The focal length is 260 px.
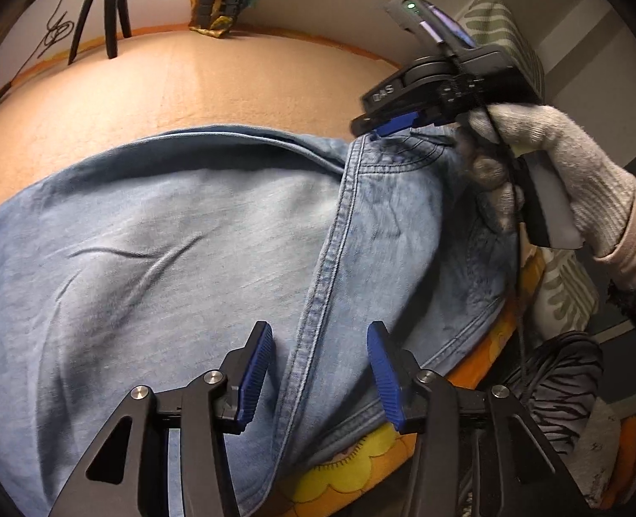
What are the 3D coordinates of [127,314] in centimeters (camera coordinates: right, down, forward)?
(-9.2, 2.7, 9.8)

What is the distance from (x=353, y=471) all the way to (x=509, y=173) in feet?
0.64

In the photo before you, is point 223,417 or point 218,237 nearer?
point 223,417

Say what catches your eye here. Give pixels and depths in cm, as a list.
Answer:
- orange floral sheet (366, 464): 12.0 cm
- peach blanket (198, 87): 19.7 cm

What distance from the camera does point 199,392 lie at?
0.07m

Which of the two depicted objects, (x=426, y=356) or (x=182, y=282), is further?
(x=426, y=356)

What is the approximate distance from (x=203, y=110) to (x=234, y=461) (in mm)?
252

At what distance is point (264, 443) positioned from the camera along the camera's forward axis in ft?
0.33

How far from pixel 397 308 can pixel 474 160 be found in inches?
3.77

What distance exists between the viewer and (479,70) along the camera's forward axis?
76mm

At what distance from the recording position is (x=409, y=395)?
0.07 meters

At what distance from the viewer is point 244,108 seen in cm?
20.1

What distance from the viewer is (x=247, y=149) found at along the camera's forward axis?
0.16 m

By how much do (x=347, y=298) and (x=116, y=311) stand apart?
0.12 metres

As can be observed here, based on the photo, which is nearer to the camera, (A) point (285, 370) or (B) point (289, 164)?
(A) point (285, 370)

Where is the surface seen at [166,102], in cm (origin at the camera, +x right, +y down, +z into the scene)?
(-14.0, -14.3, 17.5)

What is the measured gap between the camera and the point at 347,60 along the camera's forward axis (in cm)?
35.8

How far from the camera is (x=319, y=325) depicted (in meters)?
0.12
